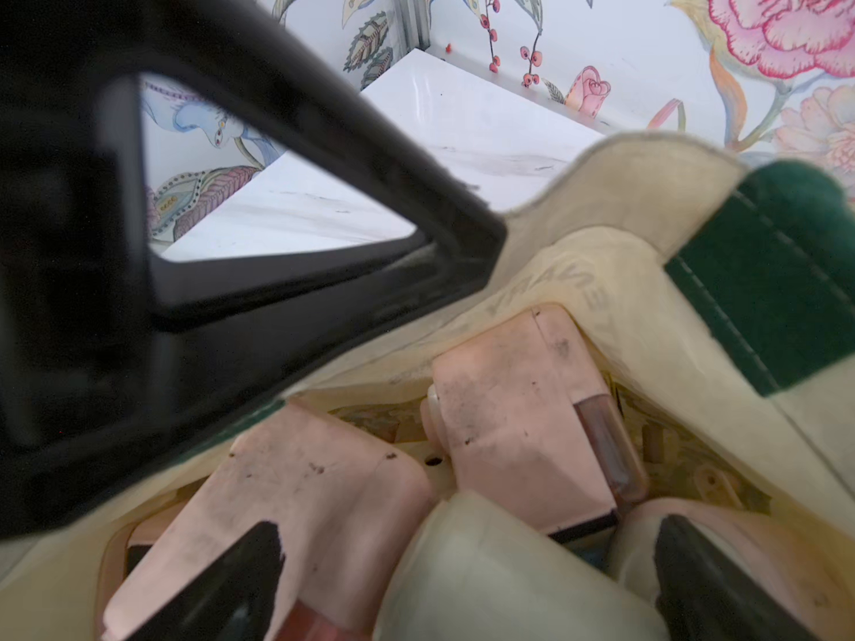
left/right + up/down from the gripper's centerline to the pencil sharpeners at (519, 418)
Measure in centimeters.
right: 2.0 cm, up: 0.1 cm

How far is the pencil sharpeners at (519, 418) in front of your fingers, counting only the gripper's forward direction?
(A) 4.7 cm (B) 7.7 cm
(A) 4.7 cm

